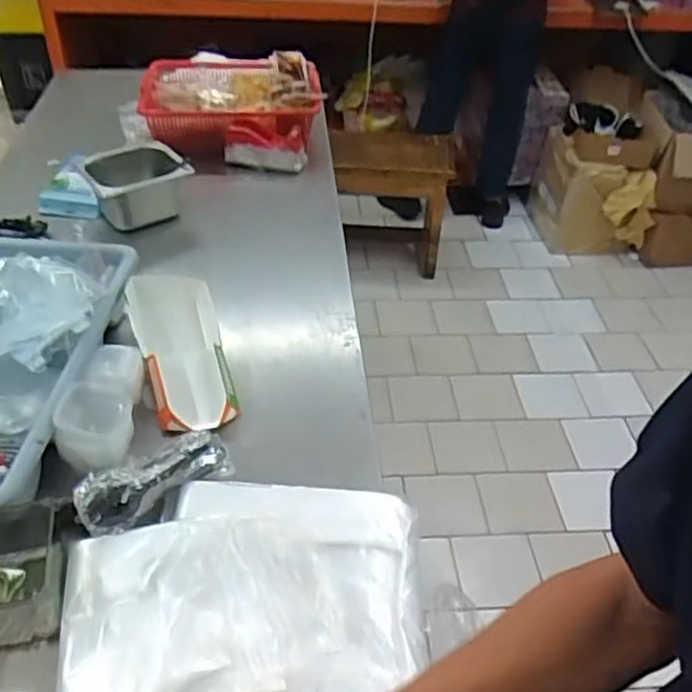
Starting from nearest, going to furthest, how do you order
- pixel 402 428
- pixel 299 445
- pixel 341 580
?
pixel 341 580 < pixel 299 445 < pixel 402 428

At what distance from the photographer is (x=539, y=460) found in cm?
206.5

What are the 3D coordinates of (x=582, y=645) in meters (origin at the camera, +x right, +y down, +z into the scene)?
(0.146, 0.185, 0.437)

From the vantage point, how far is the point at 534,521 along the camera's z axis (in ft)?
6.28

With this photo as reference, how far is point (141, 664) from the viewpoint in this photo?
657 millimetres

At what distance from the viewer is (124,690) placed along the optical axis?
2.104 ft

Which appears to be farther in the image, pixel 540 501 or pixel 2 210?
pixel 540 501

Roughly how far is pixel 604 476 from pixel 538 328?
0.69m

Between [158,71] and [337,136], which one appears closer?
[158,71]

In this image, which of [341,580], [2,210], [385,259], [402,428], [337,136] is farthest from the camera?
[385,259]

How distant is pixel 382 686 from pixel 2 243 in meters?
0.90

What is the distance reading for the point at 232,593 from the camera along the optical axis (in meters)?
0.69

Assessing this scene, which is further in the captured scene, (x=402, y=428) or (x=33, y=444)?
(x=402, y=428)

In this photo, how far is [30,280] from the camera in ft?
3.39

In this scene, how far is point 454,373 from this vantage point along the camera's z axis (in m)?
2.36

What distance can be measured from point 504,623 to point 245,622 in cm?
31.7

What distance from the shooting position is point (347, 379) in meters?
1.07

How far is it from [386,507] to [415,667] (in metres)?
0.18

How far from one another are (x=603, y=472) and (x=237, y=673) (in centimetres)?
159.2

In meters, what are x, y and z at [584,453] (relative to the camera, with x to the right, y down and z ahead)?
(0.699, 0.315, 2.084)

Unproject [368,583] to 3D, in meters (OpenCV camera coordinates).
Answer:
(0.024, 0.254, 0.760)

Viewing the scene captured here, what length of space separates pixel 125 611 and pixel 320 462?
0.33 m

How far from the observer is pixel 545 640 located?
17.33 inches
